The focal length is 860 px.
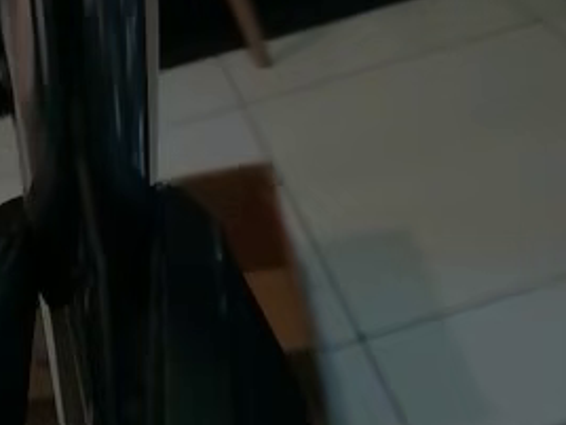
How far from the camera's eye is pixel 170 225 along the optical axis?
92 millimetres

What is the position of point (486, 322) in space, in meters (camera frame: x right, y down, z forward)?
(0.235, 0.126, 1.062)

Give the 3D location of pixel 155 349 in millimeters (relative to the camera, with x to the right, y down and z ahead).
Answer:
(-11, 12, 77)

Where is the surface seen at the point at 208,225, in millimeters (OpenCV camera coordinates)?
(-8, 1, 95)

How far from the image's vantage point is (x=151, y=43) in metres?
0.084

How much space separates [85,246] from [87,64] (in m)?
0.021

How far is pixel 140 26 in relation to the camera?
0.081m

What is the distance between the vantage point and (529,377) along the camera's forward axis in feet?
3.284

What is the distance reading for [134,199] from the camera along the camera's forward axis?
90 mm

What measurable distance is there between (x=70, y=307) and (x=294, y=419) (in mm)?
30

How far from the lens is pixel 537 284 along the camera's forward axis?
109.5cm

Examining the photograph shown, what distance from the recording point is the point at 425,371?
102.5 centimetres

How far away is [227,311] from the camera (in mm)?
82

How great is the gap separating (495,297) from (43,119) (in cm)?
104.7

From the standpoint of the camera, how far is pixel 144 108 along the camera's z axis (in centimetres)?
8.6
